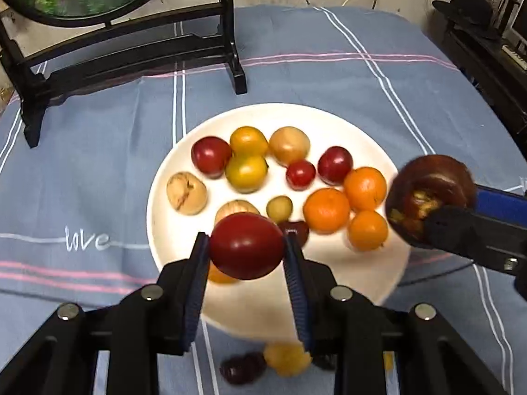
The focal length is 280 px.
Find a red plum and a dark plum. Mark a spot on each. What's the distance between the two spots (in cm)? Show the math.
Red plum: pixel (246, 244), depth ~ 10.9 cm
Dark plum: pixel (243, 368), depth ~ 18.3 cm
Offset across the image ~ 12.9 cm
Depth offset = 18.3 - 10.9 = 7.4 cm
Total distance = sqrt(offset across the image**2 + depth offset**2) = sqrt(12.9**2 + 7.4**2) = 14.9 cm
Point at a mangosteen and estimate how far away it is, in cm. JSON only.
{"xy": [428, 200], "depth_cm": 9.4}
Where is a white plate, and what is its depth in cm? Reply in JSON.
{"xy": [343, 130], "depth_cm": 31.2}
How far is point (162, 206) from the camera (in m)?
0.264
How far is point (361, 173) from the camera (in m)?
0.255
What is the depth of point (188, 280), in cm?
8.8
